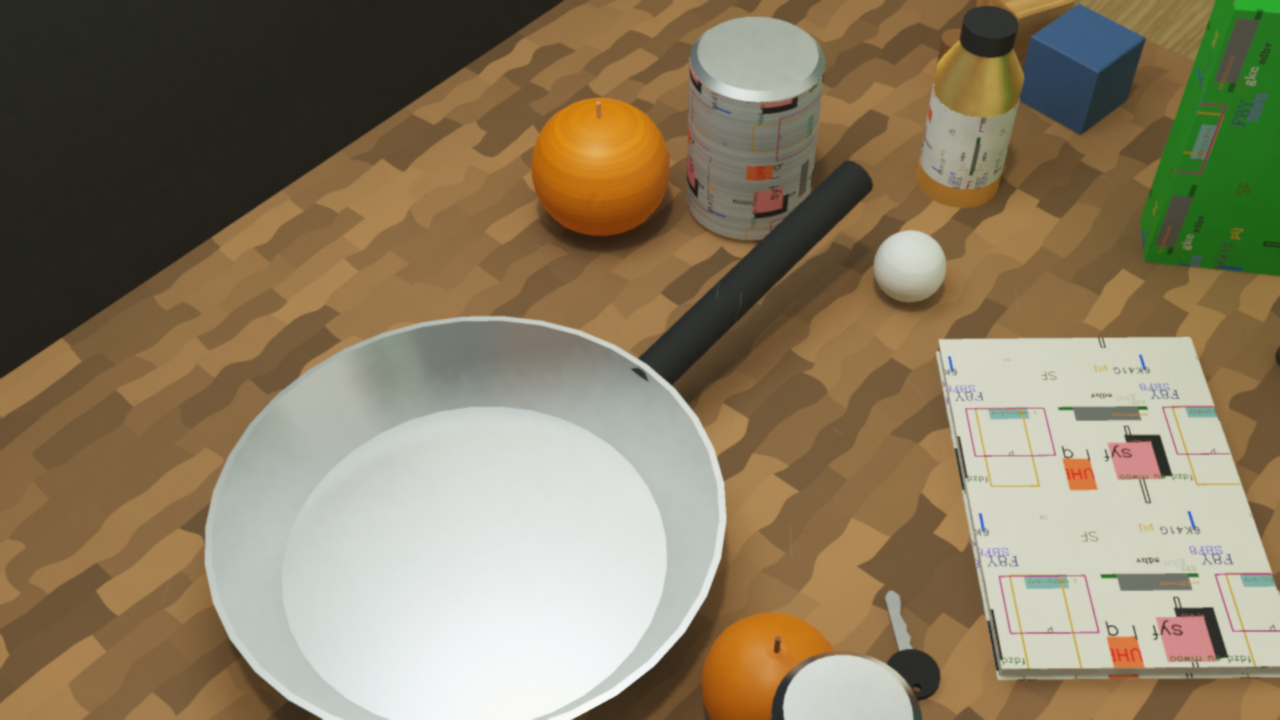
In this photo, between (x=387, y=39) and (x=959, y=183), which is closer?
(x=959, y=183)

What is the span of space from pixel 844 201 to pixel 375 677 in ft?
1.130

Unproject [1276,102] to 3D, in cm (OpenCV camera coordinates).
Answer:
(32.6, -13.2, 74.7)

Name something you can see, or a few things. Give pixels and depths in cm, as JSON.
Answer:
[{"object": "key", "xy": [909, 657], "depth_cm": 67.1}, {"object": "can", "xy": [752, 124], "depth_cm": 78.6}]

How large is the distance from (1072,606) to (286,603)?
0.369 meters

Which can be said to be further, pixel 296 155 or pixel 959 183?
pixel 296 155

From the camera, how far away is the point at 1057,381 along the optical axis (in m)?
0.770

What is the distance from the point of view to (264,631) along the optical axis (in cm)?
65.7

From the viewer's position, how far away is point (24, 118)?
0.807m

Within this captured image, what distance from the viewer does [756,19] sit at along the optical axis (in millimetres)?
815

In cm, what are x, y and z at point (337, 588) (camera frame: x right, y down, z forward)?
(-14.4, 10.9, 69.6)

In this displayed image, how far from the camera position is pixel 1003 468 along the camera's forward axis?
0.732 m

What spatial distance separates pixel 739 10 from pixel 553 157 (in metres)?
0.259

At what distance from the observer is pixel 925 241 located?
2.623 ft

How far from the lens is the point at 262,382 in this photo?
786 mm

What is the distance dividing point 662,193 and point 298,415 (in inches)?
9.66

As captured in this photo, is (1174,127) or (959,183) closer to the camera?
(1174,127)

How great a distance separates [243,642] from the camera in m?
0.631
